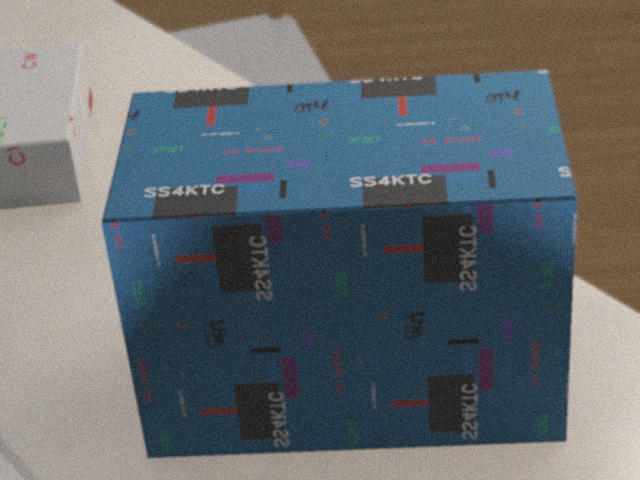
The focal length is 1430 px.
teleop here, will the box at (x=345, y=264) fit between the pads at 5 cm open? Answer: no
